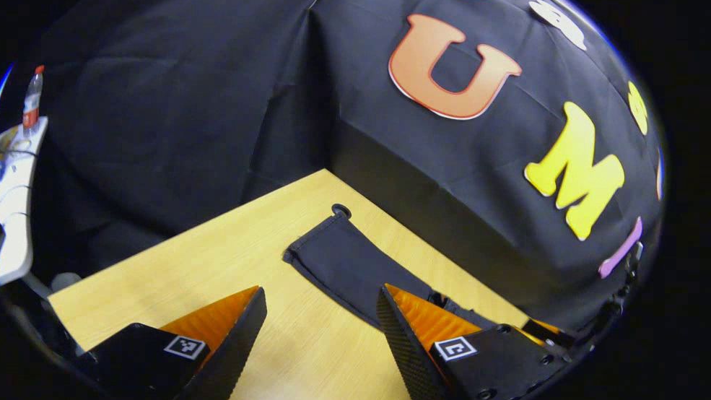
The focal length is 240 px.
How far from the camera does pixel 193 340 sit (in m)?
0.057

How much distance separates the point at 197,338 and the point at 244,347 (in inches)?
1.13

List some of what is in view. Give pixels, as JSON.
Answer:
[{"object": "bottle", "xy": [32, 97]}, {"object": "white desk", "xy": [4, 209]}, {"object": "jeans", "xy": [341, 264]}]

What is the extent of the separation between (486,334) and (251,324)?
117mm

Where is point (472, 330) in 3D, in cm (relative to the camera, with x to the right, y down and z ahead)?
(5.9, 7.0, 8.4)

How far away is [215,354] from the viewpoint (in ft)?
0.192

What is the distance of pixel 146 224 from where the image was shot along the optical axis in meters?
0.591

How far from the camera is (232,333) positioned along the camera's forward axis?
77 millimetres

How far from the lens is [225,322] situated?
8.4cm

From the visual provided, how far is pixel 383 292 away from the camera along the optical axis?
0.133m

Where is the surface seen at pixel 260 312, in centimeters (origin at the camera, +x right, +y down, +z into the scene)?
(-5.6, 8.0, 11.9)

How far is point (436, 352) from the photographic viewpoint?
67 mm

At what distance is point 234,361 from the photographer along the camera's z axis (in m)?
0.069

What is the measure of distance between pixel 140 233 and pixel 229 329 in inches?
36.16

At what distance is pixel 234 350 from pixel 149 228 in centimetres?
89.3

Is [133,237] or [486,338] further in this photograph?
[133,237]
